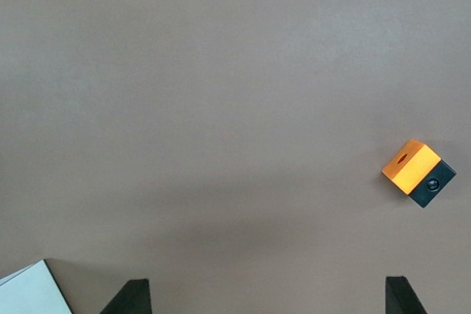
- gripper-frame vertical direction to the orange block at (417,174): down
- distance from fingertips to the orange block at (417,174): 44.6cm
